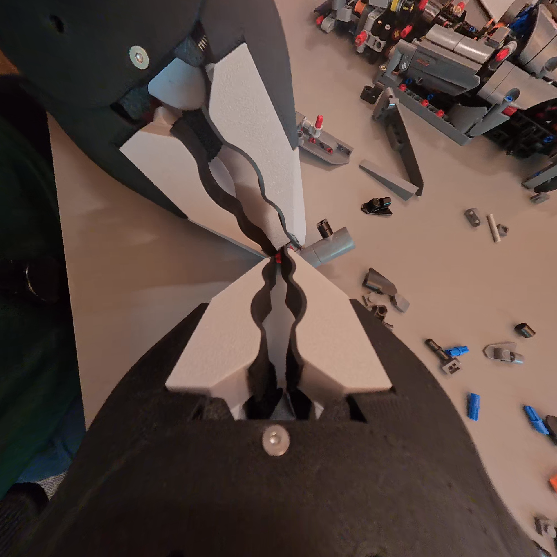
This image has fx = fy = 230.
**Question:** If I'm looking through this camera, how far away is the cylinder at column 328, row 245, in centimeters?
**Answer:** 14.8 centimeters

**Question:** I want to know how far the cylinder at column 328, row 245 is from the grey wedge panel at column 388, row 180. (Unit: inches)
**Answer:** 3.4 inches

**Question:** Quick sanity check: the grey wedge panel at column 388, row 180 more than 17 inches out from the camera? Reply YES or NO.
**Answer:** NO

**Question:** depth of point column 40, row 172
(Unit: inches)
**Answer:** 6.7 inches

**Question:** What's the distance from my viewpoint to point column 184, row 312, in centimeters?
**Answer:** 15.3 centimeters

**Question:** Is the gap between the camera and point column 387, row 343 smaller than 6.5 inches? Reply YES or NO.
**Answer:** YES

